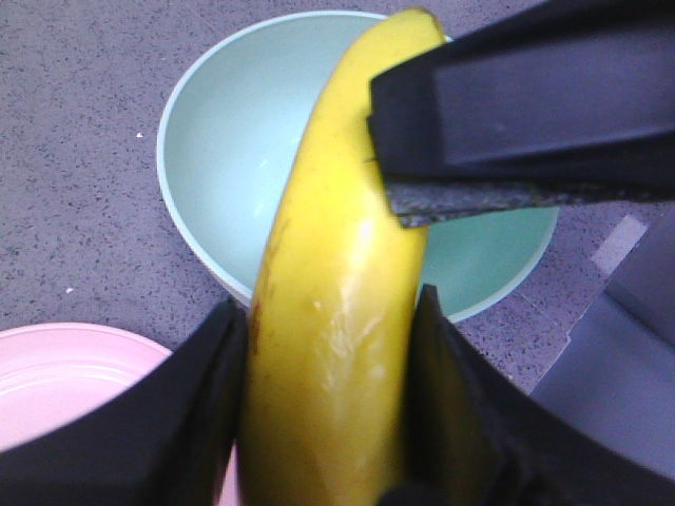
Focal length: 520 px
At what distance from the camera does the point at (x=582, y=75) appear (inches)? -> 3.5
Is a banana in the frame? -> Yes.
